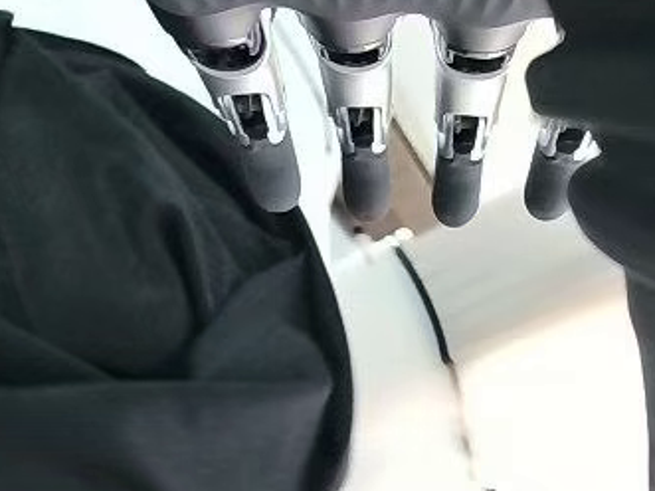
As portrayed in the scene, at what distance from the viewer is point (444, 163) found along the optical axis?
0.525 feet

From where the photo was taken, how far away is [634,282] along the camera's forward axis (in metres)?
0.069

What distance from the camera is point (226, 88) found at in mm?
122

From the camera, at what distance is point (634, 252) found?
0.065 m

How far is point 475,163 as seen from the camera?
15.7 centimetres

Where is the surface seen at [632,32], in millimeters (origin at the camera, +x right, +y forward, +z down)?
(28, 59, -19)

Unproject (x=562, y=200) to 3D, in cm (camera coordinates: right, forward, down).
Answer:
(5.4, 13.9, -1.0)

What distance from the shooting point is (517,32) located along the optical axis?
0.351 feet

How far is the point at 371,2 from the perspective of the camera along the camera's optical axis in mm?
87

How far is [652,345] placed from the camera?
6.9 centimetres

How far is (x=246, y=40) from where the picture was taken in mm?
105
